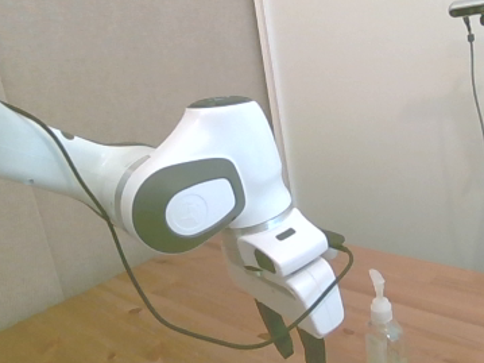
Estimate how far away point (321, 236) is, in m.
0.547
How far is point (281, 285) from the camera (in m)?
0.576
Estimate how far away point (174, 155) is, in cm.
49.7
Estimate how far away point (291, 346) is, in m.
0.690
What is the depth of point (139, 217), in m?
0.474
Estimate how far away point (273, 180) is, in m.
0.552
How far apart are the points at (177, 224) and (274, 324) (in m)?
0.251
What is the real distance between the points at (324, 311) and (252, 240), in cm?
10.2
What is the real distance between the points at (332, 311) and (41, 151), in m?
0.329
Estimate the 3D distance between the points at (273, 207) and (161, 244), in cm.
12.3
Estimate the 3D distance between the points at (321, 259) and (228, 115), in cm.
17.6
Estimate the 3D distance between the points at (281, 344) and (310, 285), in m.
0.189
